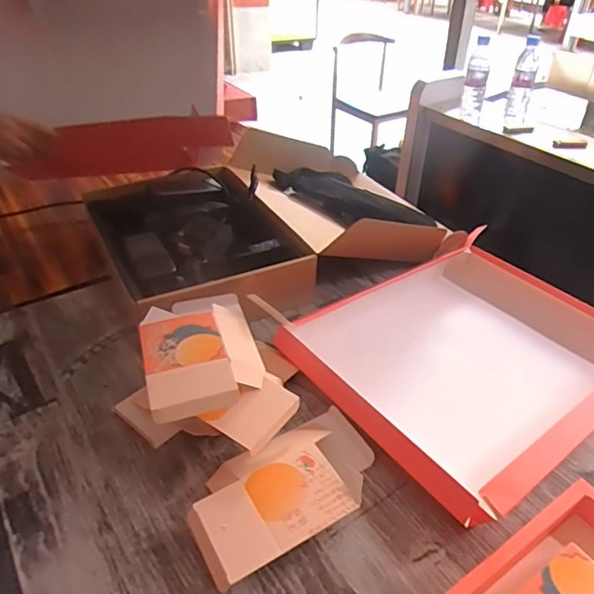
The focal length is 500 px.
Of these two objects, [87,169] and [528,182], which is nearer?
[87,169]

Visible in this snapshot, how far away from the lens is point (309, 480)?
0.486 m

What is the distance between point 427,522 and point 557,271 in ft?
4.310

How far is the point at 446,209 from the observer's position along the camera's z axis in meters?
2.337

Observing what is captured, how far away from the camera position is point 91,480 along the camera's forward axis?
0.523 meters

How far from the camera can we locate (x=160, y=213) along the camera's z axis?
84.3 cm

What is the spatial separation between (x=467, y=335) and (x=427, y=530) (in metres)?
0.315

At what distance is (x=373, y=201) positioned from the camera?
3.189ft

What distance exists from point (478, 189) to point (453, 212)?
0.521 ft

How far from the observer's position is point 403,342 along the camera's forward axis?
0.685 metres

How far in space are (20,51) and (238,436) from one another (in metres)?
0.929

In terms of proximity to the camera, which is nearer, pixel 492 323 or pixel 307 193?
pixel 492 323

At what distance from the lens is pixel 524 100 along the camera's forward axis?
122.7 centimetres

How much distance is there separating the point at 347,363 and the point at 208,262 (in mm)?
280

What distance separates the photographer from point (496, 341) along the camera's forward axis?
698 mm

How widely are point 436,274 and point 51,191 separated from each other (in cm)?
78.5

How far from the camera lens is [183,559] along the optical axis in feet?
1.496

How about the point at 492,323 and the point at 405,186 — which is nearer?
the point at 492,323

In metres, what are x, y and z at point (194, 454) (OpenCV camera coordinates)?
(-0.110, 0.171, 0.546)

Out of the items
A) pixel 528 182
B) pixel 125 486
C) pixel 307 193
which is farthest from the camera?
pixel 528 182

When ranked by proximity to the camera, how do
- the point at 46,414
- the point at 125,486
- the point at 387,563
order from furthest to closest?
the point at 46,414
the point at 125,486
the point at 387,563

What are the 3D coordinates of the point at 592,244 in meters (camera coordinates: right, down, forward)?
(0.827, -0.148, 1.337)

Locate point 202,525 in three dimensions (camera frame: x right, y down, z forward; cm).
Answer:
(-8.4, 20.6, 44.9)
